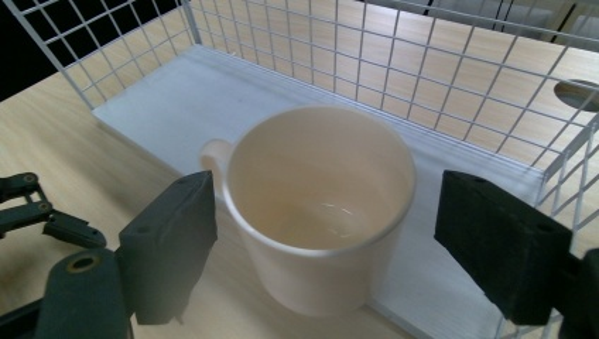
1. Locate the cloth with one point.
Cloth not found.
